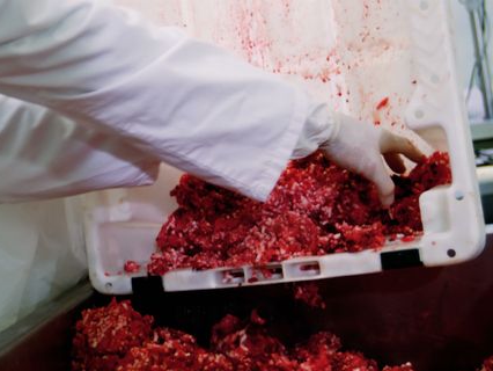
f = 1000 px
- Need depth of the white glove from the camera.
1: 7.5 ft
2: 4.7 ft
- 2
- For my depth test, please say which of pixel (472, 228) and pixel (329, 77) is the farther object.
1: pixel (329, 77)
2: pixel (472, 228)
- 1
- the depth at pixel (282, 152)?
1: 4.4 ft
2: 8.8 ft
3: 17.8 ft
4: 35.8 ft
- 1
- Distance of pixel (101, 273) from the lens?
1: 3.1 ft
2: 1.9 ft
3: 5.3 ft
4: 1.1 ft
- 3
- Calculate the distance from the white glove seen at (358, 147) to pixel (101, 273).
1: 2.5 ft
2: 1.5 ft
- 2
